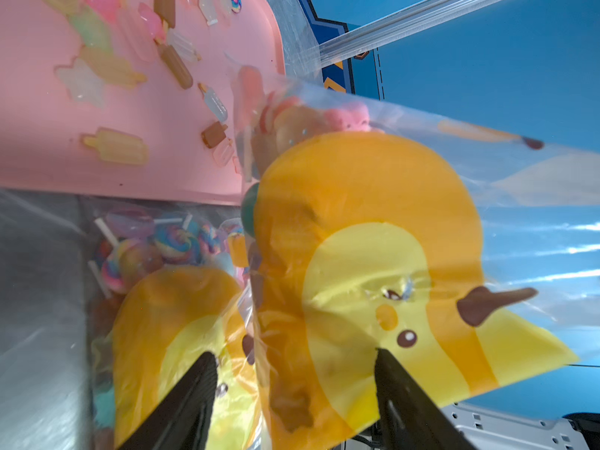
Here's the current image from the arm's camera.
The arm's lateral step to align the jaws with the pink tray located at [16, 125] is 11.9 centimetres left.
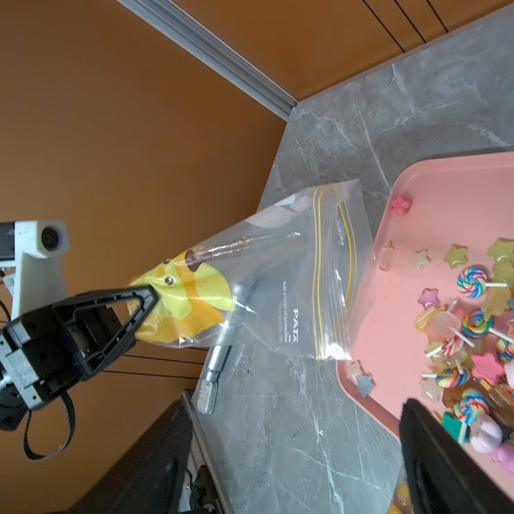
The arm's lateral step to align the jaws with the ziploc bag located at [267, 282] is 2.4 centimetres left.
